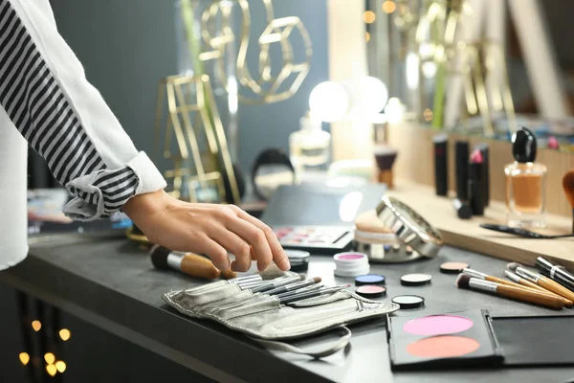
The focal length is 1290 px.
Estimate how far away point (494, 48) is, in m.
1.727
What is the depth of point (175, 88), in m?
1.830
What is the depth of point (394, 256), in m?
1.380
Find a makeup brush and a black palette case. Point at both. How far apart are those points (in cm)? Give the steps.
Makeup brush: at (509, 291), depth ≈ 122.1 cm
Black palette case: at (442, 363), depth ≈ 104.9 cm
Gap in the image plane ≈ 9.5 cm
Depth gap = 122.1 - 104.9 = 17.2 cm
Total distance = √(gap in the image plane² + depth gap²) = √(9.5² + 17.2²) = 19.6 cm
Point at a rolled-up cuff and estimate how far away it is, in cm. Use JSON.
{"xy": [112, 189], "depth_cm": 108.2}
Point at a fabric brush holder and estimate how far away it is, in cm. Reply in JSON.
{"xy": [277, 315], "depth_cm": 117.0}
